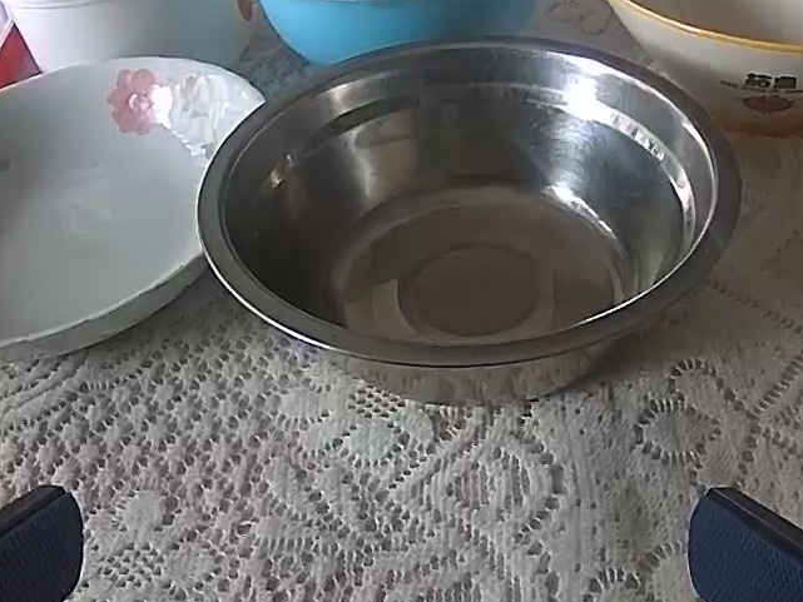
Query: How much is the width of the steel bowl at column 464, row 222, in cm?
Result: 16.3
Query: Tell me the distance between the camera and the white bowl at column 777, row 18. [cm]
Result: 41.5
Query: For this image, determine the depth of the floral deep plate at column 31, row 227. [cm]
Result: 38.7
